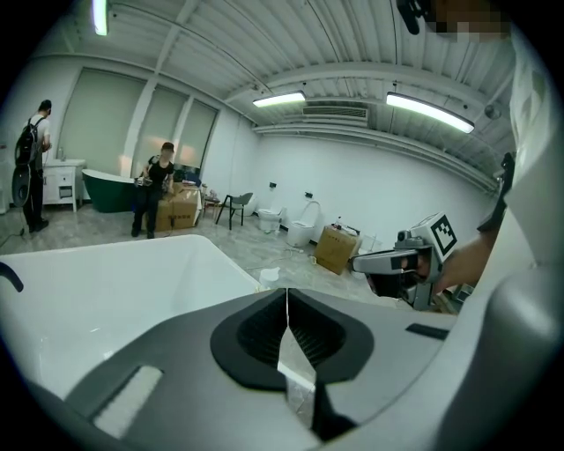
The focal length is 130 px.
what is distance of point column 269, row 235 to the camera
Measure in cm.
about 276.3 cm
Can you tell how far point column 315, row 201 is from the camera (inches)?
about 110.9 in
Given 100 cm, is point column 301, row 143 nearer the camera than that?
no
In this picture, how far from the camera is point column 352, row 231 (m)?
about 2.337 m
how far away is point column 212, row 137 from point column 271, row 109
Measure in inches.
about 63.5 in
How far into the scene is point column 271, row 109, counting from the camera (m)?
about 2.649 m
